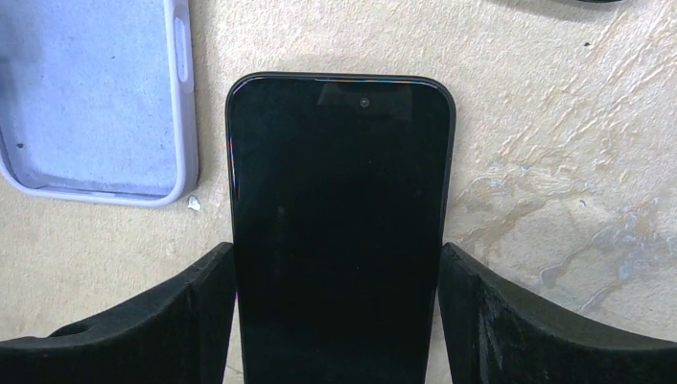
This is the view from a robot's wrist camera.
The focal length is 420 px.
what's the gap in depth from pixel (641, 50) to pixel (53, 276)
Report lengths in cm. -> 5.2
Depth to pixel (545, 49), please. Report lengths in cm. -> 12.9
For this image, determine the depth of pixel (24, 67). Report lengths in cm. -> 15.3
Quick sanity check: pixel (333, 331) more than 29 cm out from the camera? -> no
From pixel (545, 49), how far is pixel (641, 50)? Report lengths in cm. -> 2.8
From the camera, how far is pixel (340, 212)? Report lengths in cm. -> 13.7
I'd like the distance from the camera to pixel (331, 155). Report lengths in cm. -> 13.2
